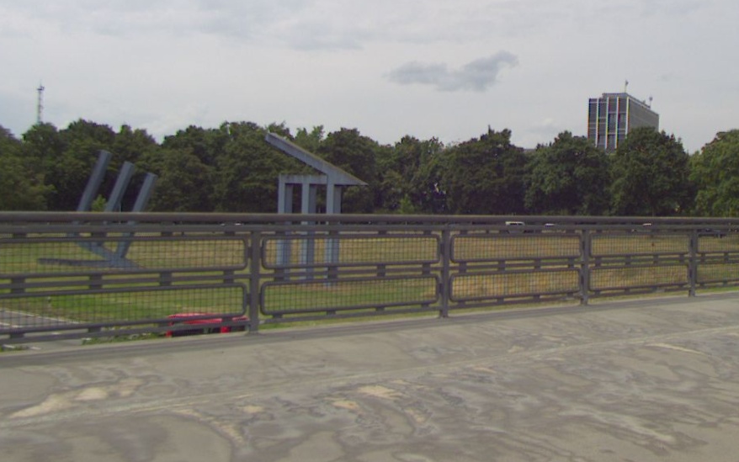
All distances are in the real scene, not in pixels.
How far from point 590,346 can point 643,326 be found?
1.42 metres

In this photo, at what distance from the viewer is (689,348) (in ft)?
23.5

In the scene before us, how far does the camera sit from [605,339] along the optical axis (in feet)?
24.7

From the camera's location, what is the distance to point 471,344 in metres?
7.26

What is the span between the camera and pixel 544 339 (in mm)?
7522

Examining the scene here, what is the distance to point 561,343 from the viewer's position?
24.0 feet

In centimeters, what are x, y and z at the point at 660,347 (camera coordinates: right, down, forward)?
(265, 100, 726)

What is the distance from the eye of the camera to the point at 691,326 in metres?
8.38

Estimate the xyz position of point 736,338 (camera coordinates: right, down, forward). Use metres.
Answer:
(3.61, 1.00, 7.81)

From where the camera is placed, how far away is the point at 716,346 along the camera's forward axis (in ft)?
23.9

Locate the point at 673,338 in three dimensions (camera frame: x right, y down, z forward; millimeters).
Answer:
(2952, 988, 7723)

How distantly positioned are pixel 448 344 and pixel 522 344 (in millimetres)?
644

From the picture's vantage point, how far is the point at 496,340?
24.3 ft

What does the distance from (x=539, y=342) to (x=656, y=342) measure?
1.16 m

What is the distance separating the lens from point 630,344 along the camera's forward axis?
7.36 m
